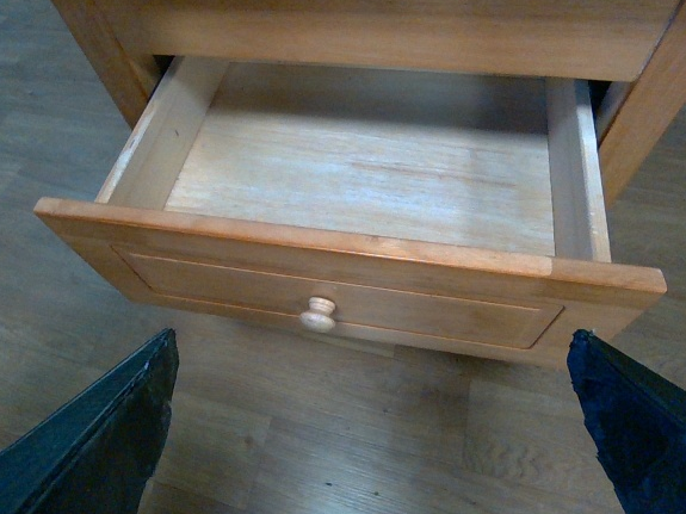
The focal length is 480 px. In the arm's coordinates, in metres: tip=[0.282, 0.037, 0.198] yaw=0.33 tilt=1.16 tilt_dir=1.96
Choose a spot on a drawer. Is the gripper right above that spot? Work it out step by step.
Drawer: pixel (242, 283)
Where the gripper would land: below the image
Gap right in the image ≈ -0.087 m
Gap up in the image ≈ 0.126 m
Image right, in the arm's axes = (cos(yaw), sin(yaw)) = (cos(0.33), sin(0.33)) = (0.946, 0.324)
Image up, in the arm's axes = (-sin(yaw), cos(yaw)) = (-0.324, 0.946)
Move = gap right × image right + gap up × image up = -0.087 × (0.946, 0.324) + 0.126 × (-0.324, 0.946) = (-0.123, 0.091) m
New position = tip + move = (0.282, 0.037) + (-0.123, 0.091) = (0.159, 0.128) m
Distance to move = √((-0.123)² + 0.091²) = 0.153 m
Lined up (within 0.02 m)? 0.153 ≥ 0.02, so no
